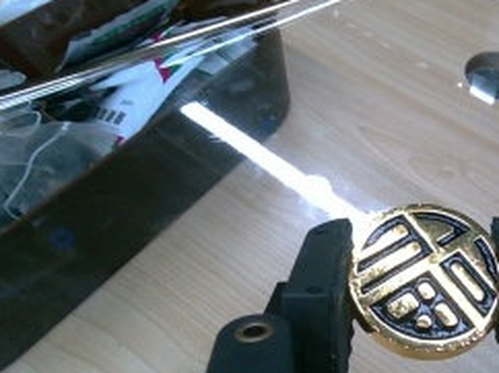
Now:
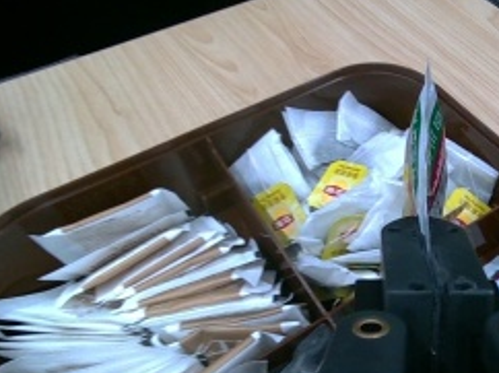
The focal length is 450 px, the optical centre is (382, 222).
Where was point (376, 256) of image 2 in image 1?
[13, 13]
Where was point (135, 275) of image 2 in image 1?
out of view
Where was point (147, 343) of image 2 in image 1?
out of view
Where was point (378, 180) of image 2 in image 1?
out of view
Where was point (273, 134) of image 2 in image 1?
out of view
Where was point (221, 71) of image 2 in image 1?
out of view
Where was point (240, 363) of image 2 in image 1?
out of view
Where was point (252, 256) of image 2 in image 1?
out of view
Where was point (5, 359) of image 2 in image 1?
out of view
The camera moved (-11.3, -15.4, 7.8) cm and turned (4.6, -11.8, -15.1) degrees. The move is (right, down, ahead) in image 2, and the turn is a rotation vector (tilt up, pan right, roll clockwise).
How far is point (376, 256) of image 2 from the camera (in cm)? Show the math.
Same point in image 1: (13, 13)
Lens distortion: small
Corrected for the turn = (13, 13) rotated by (-4.6, 11.8, 15.1) degrees = (206, 13)
Parallax in y = 13 - 256 = -243 px
Pixels from centre = 13 - 222 = -209 px
Depth = (focal length * move down - pixels from centre * move ahead) / parallax = (450 * (-15.4) - (-209) * 7.8) / (-243) = (-6930 - (-1630.2)) / (-243) = -5299.8 / (-243) = 21.8 cm
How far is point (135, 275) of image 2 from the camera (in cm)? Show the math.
Same point in image 1: out of view, so can't triangulate
Depth ~ 21.7 cm
